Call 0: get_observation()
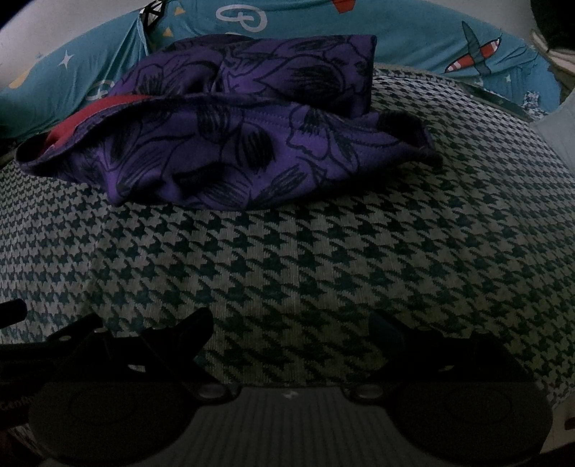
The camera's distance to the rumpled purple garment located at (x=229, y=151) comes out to 0.16 m.
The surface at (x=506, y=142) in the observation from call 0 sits 0.27 m from the camera.
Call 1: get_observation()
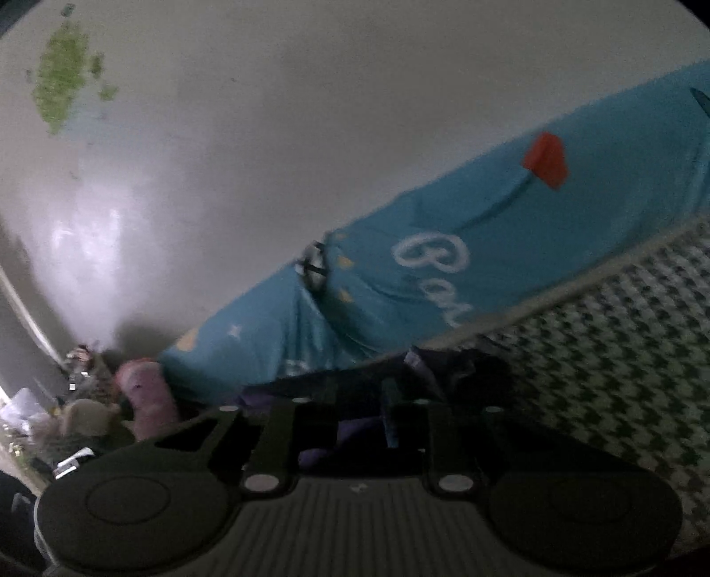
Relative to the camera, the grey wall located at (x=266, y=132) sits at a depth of 0.43 m.
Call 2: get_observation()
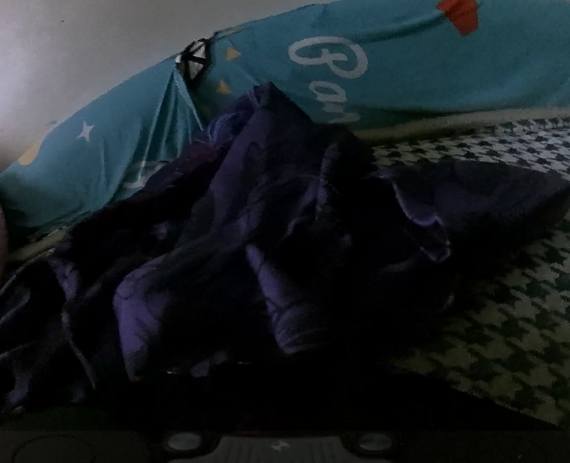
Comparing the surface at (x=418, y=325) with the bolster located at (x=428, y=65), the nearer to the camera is the surface at (x=418, y=325).
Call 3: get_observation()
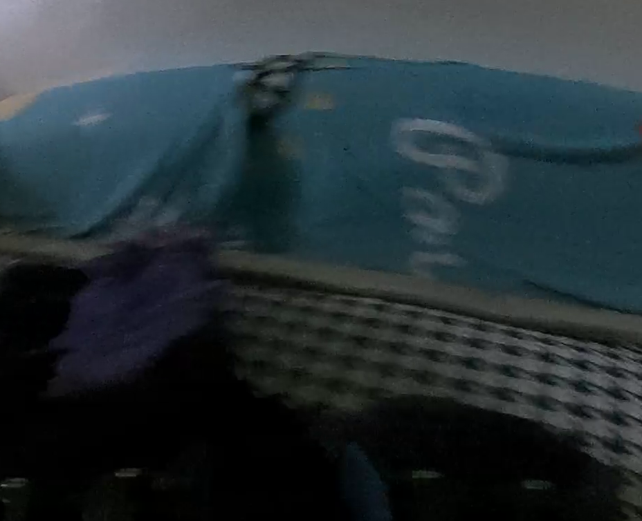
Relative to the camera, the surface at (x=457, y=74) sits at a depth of 0.36 m.
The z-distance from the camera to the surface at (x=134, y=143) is 0.46 m.
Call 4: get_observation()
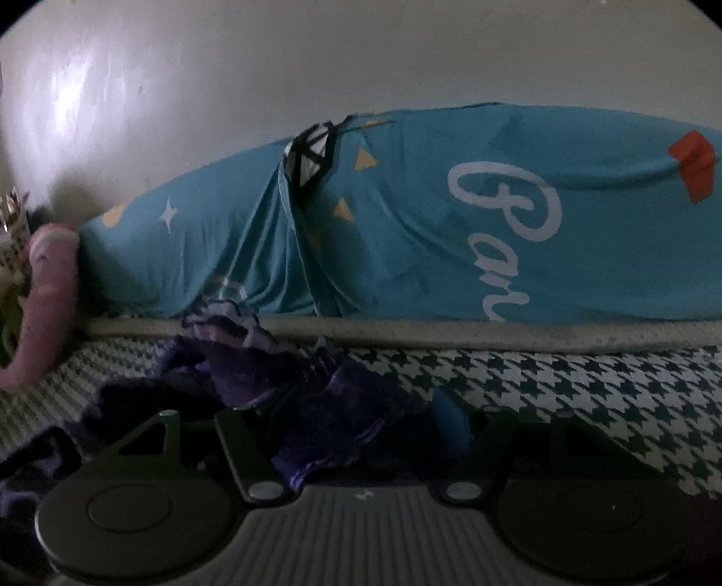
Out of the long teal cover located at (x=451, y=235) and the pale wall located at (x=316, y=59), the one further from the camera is the pale wall.
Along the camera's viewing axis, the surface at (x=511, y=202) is 0.21 m out.
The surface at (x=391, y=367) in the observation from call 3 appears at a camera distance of 0.30 m.
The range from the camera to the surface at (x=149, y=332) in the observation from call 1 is 0.79 m.
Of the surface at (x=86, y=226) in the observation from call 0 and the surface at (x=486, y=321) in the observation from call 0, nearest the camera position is the surface at (x=486, y=321) in the observation from call 0.
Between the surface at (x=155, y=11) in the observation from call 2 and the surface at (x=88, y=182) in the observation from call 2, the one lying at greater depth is the surface at (x=88, y=182) in the observation from call 2.
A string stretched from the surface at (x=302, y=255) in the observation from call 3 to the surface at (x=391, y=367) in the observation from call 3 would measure 0.14 m.
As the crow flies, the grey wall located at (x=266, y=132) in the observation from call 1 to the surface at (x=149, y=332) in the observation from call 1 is 0.65 m.
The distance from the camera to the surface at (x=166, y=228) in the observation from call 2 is 0.28 m.
